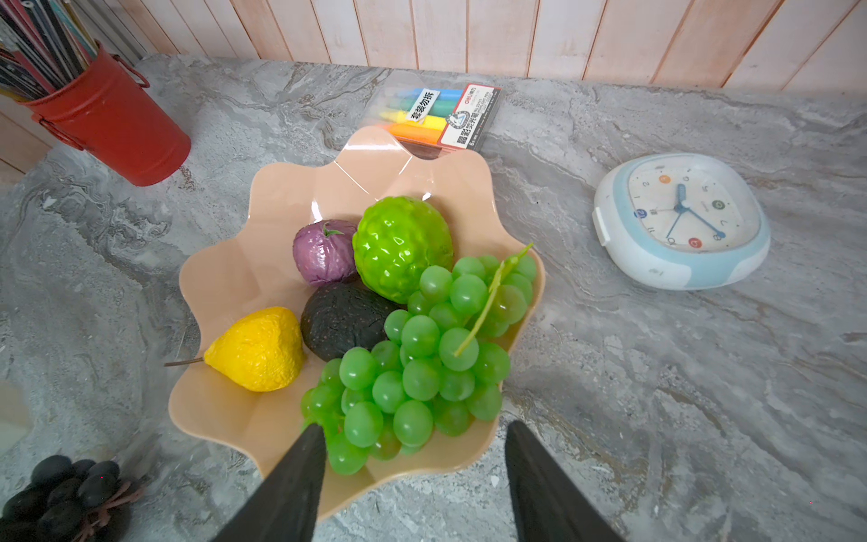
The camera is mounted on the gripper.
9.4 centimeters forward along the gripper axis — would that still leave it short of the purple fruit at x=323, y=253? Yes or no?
yes
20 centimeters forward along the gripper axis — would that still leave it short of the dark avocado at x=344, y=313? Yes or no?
no
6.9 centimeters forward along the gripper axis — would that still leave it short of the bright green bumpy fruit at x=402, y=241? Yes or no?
yes
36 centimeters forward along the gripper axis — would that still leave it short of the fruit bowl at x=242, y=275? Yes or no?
no
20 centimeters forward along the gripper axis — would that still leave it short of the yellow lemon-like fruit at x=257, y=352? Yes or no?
no
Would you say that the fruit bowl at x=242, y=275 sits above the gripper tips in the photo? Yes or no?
yes
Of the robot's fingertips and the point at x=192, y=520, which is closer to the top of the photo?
the robot's fingertips
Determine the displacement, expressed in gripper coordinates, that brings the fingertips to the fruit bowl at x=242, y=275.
left: 13.7 centimeters, then down: 3.2 centimeters, then forward: 16.0 centimeters
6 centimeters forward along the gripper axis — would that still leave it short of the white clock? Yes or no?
yes
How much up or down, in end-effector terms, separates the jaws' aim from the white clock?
up: 1.9 centimeters
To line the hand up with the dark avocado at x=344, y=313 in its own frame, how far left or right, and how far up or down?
left: 4.3 centimeters, then down: 3.0 centimeters
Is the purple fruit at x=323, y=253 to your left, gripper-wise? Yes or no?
yes
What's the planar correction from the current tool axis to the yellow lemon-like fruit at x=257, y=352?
left: 9.4 centimeters, then down: 4.3 centimeters
